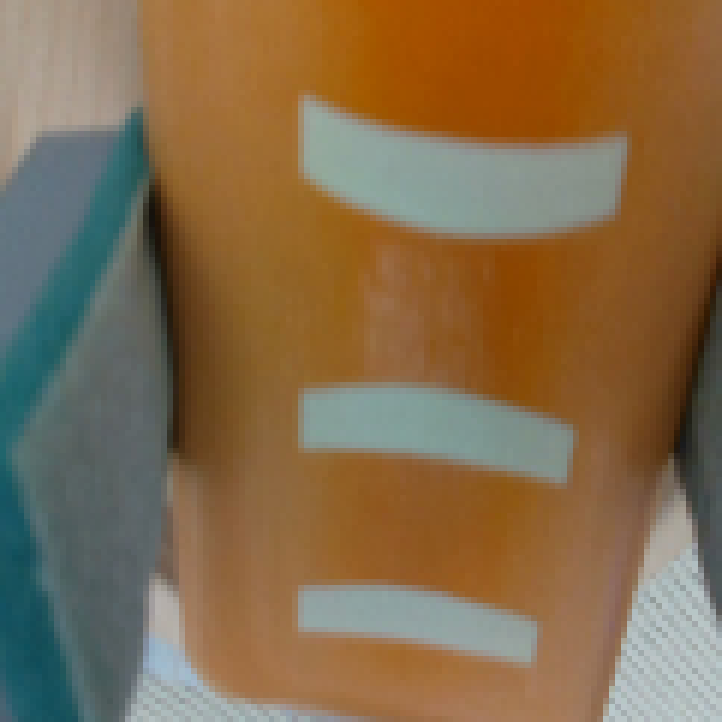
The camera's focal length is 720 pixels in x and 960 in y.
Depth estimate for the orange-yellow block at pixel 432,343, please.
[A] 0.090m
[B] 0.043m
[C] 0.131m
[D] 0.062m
[D]
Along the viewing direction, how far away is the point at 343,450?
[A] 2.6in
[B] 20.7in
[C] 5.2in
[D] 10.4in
[A]
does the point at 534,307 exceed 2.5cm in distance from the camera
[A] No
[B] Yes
[B]
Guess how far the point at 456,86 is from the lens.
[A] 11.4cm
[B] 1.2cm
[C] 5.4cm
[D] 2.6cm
[C]
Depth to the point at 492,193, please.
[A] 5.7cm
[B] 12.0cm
[A]
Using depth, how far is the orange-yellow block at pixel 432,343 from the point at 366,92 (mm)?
17mm
